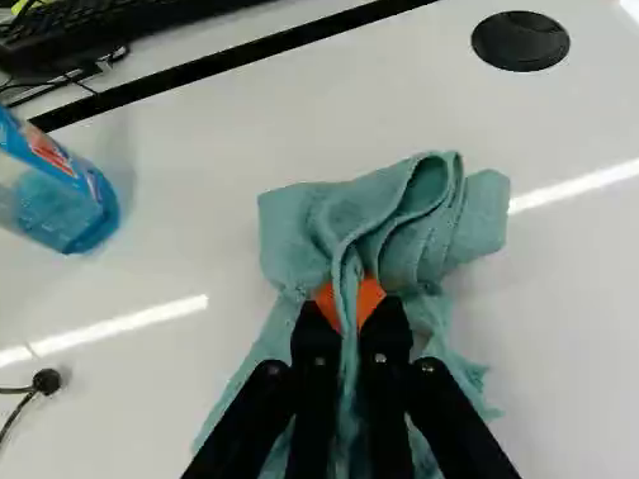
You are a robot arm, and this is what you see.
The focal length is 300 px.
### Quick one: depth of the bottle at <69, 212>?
It's 0.245 m away.

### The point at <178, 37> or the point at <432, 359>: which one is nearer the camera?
The point at <432, 359>, I think.

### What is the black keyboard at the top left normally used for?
A keyboard is normally used for typing text and commands into a computer.

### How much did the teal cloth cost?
The photo can't show what the cloth cost, so I can't tell.

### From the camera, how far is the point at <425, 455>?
Roughly 0.137 m from the viewpoint.

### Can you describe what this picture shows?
A black gripper with orange at its tips is holding a crumpled teal cloth over a shiny white table, with a bottle of blue liquid, part of a keyboard, some thin cables and a round black disc around it.

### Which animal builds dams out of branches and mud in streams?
Beavers build dams out of branches and mud.

